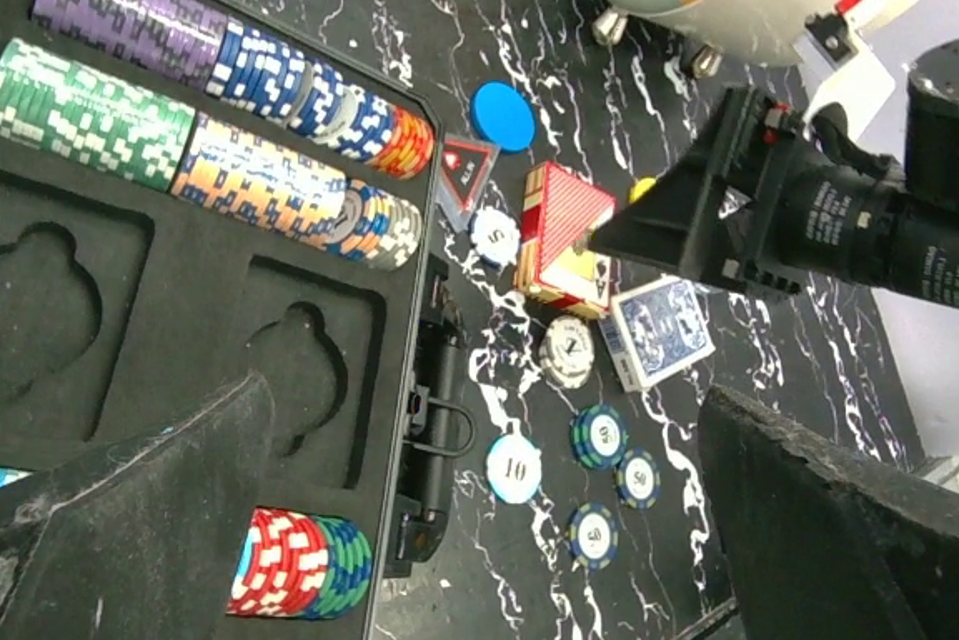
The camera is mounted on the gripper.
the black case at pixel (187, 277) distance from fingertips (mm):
187
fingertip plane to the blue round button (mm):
323
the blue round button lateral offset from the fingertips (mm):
right: 13
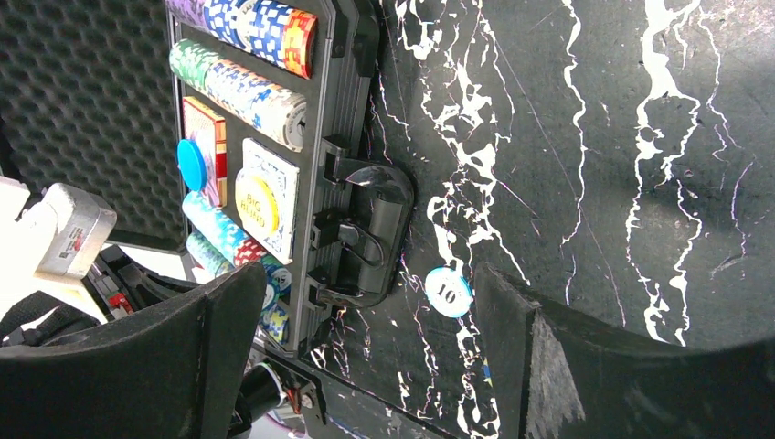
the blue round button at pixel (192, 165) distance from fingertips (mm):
286
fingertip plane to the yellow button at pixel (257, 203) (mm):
128
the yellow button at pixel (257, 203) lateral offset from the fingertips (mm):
left: 92
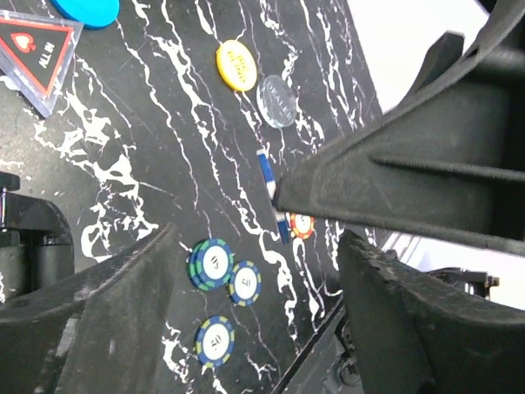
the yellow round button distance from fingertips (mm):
264
